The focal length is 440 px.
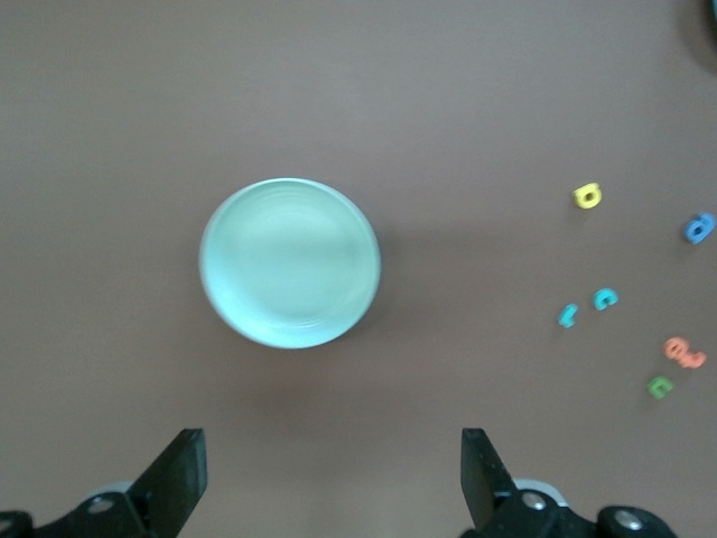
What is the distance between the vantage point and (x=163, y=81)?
46.2cm

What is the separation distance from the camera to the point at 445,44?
0.460 metres

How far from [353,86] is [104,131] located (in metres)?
0.278

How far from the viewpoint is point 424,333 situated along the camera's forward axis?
0.541 m

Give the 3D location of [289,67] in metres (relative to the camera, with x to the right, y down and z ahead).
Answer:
(-0.077, -0.220, 0.462)

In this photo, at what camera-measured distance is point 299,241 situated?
50.5 centimetres

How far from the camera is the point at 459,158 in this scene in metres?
0.490

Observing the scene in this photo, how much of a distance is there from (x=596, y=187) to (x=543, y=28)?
0.603 ft

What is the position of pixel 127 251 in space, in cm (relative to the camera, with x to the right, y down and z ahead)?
(-27.6, -2.6, 50.8)

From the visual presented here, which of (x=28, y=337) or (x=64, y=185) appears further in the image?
(x=28, y=337)

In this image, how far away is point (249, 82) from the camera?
18.29 inches

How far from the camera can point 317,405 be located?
0.562m

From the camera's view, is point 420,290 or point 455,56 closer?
point 455,56

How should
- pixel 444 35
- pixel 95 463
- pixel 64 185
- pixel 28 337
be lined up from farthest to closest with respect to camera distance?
pixel 95 463 → pixel 28 337 → pixel 64 185 → pixel 444 35

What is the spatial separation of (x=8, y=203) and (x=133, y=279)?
0.159 metres

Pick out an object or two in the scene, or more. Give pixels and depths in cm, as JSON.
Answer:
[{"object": "green plate", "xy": [288, 262], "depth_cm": 51.1}]

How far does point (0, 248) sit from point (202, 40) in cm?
33.7

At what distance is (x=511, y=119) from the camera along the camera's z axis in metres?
0.480
